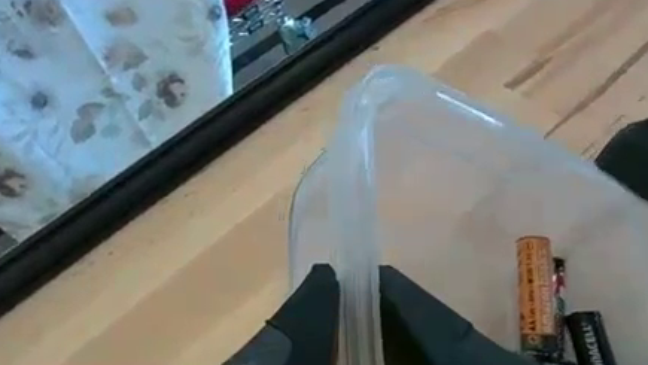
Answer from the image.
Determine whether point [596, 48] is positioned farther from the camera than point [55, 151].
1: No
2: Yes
1: No

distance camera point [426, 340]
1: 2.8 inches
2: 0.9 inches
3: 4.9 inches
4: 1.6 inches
1: 2.8 inches

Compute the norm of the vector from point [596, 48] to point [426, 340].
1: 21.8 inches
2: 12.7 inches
2: 12.7 inches

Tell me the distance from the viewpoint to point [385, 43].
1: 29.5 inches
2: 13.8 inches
2: 13.8 inches

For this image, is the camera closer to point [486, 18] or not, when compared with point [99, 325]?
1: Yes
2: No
2: No

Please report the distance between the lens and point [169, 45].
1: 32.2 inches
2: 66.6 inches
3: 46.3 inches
3: 46.3 inches

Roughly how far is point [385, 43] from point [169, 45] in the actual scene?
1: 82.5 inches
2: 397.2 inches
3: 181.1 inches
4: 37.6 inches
4: 37.6 inches

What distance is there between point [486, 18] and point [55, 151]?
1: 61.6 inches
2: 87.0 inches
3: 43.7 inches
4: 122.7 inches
3: 43.7 inches

